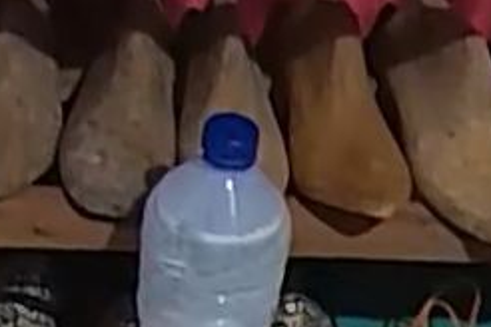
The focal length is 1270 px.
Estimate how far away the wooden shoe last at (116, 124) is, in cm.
82.4
